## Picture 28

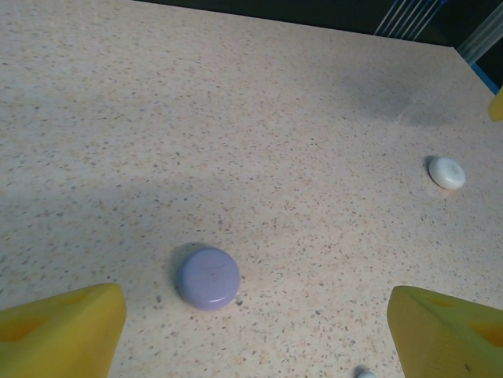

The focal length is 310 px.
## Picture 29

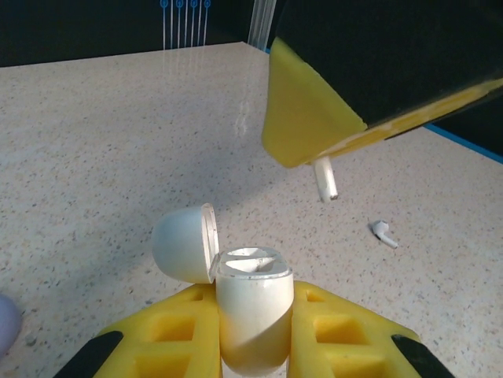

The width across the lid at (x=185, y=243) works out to 1.8cm.
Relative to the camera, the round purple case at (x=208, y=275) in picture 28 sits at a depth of 23.7cm.
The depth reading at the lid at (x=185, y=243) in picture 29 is 7.7cm.
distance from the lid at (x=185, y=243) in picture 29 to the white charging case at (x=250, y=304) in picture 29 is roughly 2.2cm
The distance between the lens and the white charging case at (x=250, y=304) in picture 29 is 7.2cm.
